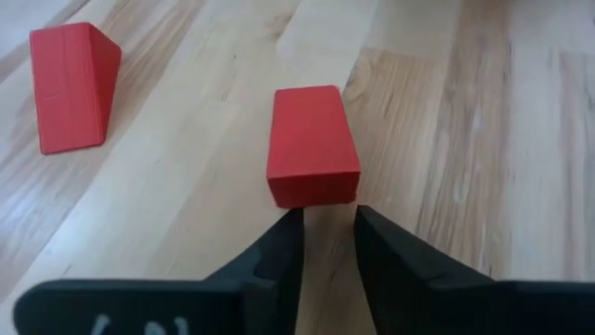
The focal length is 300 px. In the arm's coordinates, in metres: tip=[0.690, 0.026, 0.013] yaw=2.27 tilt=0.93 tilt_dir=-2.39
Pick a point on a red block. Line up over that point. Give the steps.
Red block: at (312, 140)
Going straight down, the gripper lands at: (328, 219)
Offset right in the image ≈ -0.005 m
Offset up in the image ≈ 0.016 m
Image right, in the arm's axes = (cos(yaw), sin(yaw)) = (cos(2.27), sin(2.27)) = (-0.644, 0.765)
Image up, in the arm's axes = (-sin(yaw), cos(yaw)) = (-0.765, -0.644)
Move = offset right * image right + offset up * image up = -0.005 * (-0.644, 0.765) + 0.016 * (-0.765, -0.644) = (-0.009, -0.014) m
Goal = tip + move = (0.690, 0.026) + (-0.009, -0.014) = (0.681, 0.012) m
Length of the move = sqrt((-0.009)^2 + (-0.014)^2) = 0.017 m
Lined up before the move (within 0.02 m)? 0.017 < 0.02, so yes
